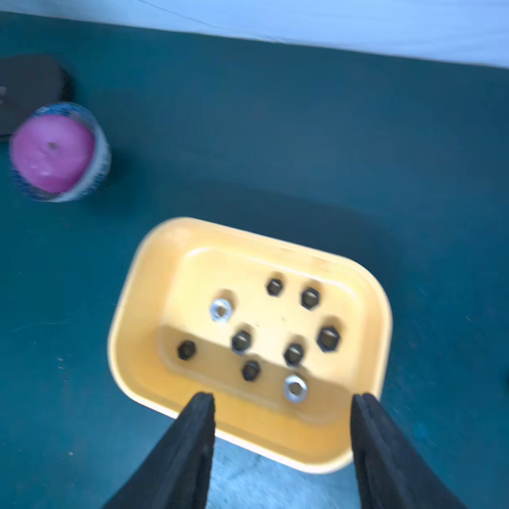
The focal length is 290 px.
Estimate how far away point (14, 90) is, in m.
0.421
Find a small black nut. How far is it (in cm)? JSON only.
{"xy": [328, 340], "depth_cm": 30.2}
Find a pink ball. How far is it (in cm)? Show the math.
Location: (51, 144)
Edges: (27, 180), (75, 120)
Size in the image = √((75 − 27)² + (180 − 120)²) = 77 px
True size ≈ 8.2 cm
Distance = focal length × true size ÷ size in the image = 290 × 8.2 ÷ 77 = 30.9 cm
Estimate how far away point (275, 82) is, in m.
0.385
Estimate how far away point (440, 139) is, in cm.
33.5
